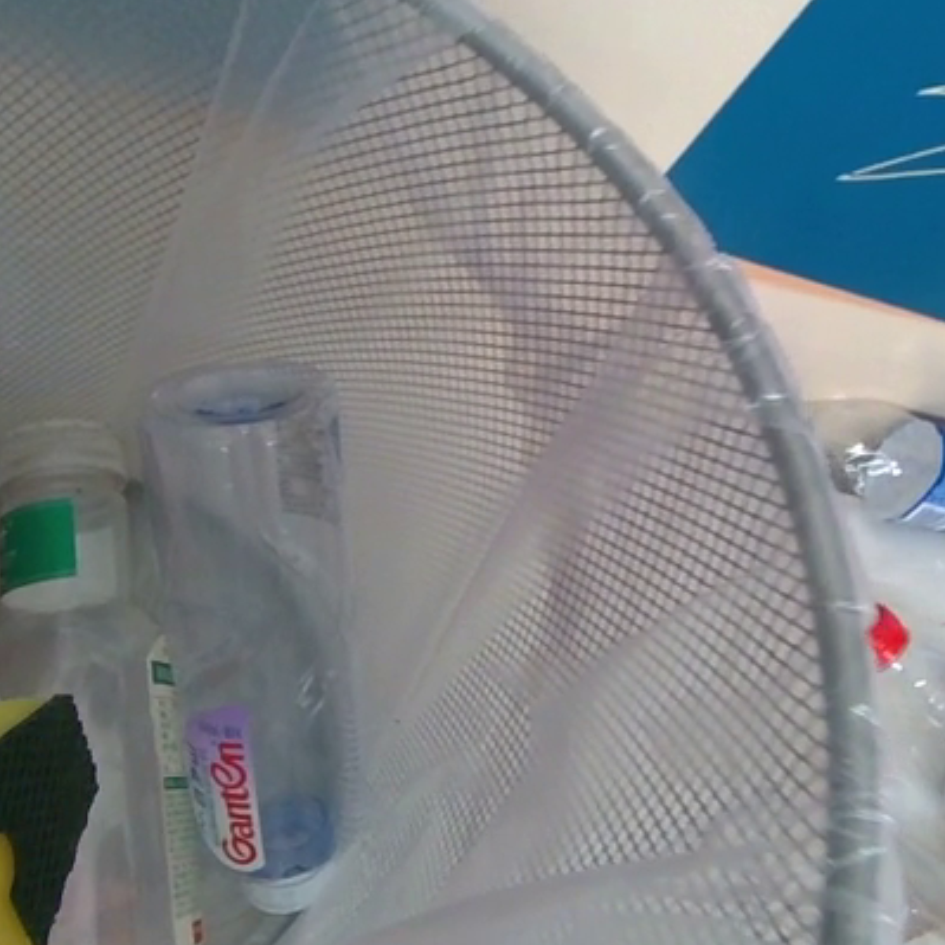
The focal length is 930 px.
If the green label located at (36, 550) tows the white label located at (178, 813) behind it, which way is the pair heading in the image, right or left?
Left.
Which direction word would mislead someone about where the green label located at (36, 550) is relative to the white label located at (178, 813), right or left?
Right.
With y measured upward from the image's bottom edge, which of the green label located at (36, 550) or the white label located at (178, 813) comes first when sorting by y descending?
The green label.
